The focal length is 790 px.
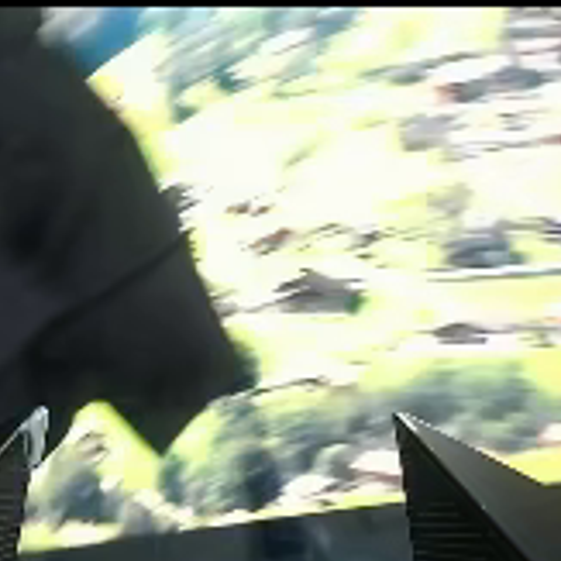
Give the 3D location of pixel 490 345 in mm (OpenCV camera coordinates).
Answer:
(108, 34, 417)

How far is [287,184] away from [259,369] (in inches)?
3.81

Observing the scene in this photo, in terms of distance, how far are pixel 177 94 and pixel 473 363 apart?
0.206 metres

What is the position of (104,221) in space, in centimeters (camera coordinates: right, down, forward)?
(-9.0, -3.0, 40.0)

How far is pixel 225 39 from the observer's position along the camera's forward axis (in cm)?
41.1

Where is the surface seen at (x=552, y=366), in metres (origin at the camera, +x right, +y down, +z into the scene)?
(0.140, 0.045, 0.420)

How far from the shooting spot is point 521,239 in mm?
416

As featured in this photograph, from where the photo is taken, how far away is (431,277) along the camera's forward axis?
0.414 metres

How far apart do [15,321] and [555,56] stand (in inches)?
11.92

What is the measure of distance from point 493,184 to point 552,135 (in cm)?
3.7

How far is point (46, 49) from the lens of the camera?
39.7 cm

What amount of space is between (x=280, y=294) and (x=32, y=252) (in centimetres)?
12.8

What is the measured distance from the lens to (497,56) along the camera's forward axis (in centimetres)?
41.6

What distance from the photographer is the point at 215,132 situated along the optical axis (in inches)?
16.04

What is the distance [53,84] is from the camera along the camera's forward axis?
39.7 centimetres

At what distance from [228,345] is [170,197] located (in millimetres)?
82

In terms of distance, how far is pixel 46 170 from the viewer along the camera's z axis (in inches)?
15.54

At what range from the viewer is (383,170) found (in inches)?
16.22
